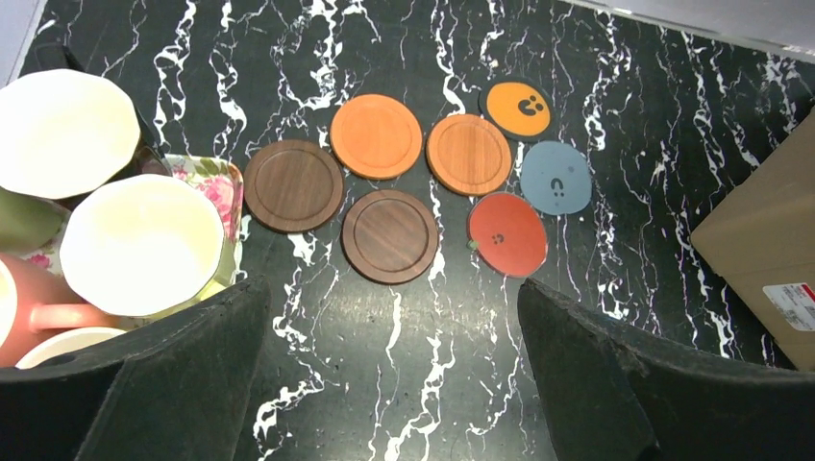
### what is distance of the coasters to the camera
38.4 cm

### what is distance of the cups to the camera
23.4 cm

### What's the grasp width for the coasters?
8.9 cm

